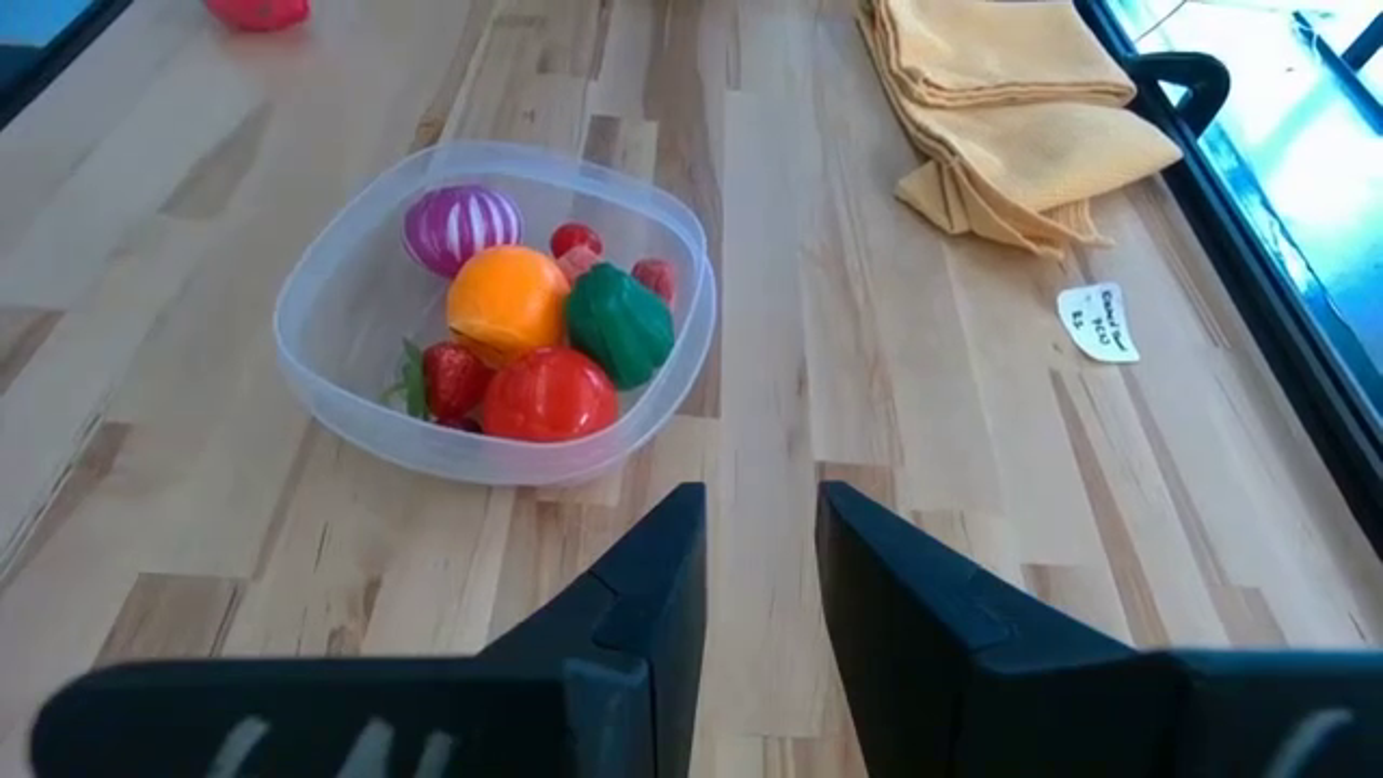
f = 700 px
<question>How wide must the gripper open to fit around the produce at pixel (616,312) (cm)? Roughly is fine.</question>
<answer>5 cm</answer>
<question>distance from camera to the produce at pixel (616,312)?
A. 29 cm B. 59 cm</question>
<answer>A</answer>
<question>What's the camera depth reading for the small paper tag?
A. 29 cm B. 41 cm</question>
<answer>B</answer>
